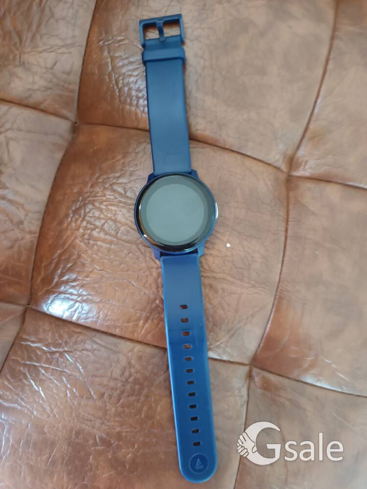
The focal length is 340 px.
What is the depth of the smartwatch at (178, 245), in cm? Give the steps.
Edge pixels: (178, 14), (178, 458)
Physical size: about 25.5 cm
Size in the image = 458 - 14 = 444 px
Depth = focal length * physical size / size in the image = 340 * 25.5 / 444 = 19.5 cm
